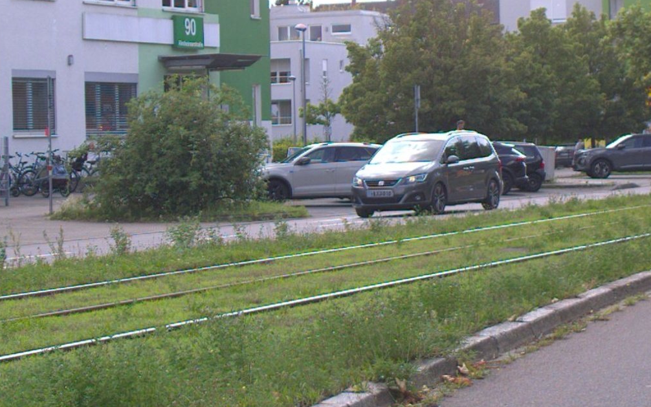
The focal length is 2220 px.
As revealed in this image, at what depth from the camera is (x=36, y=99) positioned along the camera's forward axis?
6049 centimetres

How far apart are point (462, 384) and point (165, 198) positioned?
33.8m

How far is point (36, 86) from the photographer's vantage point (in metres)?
60.4

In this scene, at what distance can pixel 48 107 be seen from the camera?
202 feet

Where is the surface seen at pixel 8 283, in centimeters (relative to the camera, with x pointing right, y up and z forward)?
(-317, -79, 2210)

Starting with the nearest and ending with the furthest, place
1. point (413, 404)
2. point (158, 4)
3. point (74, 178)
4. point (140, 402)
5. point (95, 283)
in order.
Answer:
1. point (140, 402)
2. point (413, 404)
3. point (95, 283)
4. point (74, 178)
5. point (158, 4)

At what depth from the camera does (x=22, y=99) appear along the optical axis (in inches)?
2354

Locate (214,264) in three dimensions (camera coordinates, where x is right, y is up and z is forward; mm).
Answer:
(-1255, -683, 25065)

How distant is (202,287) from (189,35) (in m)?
47.3

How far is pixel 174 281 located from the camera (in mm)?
23062

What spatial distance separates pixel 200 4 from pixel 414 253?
43.6 metres

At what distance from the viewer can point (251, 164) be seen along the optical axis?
46.2 meters

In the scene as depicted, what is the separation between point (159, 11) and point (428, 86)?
15.4 meters

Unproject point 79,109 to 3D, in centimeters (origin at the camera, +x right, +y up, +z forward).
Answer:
(-698, 264, 6271)

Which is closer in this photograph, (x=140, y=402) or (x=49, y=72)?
(x=140, y=402)

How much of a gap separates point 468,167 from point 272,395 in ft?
116

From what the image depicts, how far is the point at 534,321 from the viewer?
611 inches

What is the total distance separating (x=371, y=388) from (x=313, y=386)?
0.68 meters

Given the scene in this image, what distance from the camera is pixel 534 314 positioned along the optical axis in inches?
629

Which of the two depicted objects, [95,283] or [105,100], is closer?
[95,283]

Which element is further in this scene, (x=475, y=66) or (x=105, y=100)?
(x=475, y=66)

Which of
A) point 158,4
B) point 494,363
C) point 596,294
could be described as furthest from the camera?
point 158,4

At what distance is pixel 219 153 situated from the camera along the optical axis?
45.7m
